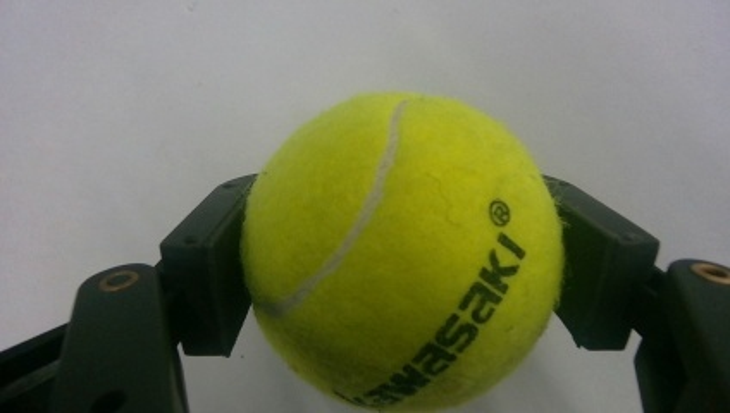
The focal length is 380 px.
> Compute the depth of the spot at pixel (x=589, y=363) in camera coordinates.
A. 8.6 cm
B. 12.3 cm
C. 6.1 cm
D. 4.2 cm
B. 12.3 cm
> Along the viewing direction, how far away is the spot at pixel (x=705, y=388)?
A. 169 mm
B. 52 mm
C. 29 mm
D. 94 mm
B. 52 mm
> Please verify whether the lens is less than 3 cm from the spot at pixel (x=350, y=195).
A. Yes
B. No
B. No
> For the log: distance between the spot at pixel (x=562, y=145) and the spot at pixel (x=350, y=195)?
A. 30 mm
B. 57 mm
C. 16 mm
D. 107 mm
D. 107 mm
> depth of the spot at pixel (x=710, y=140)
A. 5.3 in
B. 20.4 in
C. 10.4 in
A. 5.3 in
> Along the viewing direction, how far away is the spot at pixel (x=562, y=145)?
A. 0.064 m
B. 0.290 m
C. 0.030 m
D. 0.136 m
D. 0.136 m
